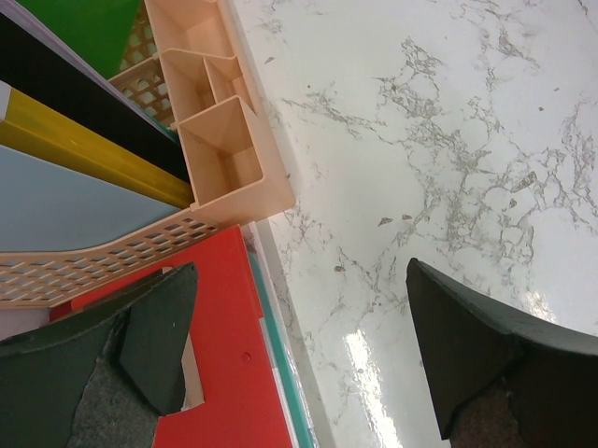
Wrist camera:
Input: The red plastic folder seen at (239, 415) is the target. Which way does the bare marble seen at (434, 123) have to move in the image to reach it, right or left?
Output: Left
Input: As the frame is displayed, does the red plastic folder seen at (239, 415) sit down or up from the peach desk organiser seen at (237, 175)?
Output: Down
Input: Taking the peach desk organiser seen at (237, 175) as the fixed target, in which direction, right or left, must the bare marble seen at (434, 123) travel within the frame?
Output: Left
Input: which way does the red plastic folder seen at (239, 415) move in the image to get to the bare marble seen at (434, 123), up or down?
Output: Up
